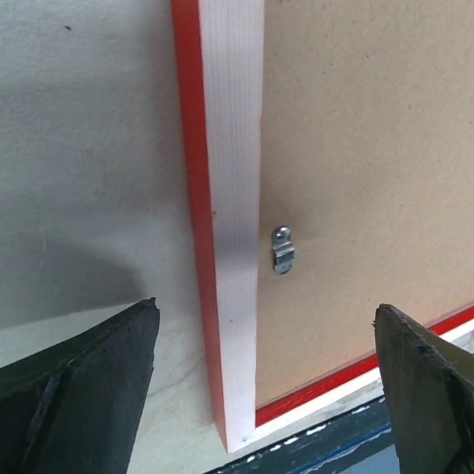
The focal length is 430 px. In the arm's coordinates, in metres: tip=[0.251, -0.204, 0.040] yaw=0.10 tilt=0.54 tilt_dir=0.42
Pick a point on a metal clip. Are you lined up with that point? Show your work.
Metal clip: pixel (281, 236)
Where the gripper would land: (249, 285)
Error right in the picture ≈ 0.020 m
Error up in the picture ≈ 0.008 m
Picture right, in the arm's axes = (cos(yaw), sin(yaw)) = (cos(0.10), sin(0.10)) = (0.995, 0.100)
Picture up, in the arm's axes = (-sin(yaw), cos(yaw)) = (-0.100, 0.995)
Move = error right × picture right + error up × picture up = 0.020 × (0.995, 0.100) + 0.008 × (-0.100, 0.995) = (0.019, 0.010) m
Goal = tip + move = (0.251, -0.204) + (0.019, 0.010) = (0.270, -0.194) m
Length of the move = √(0.019² + 0.010²) = 0.021 m
Lined up (within 0.02 m)? 0.021 ≥ 0.02, so no
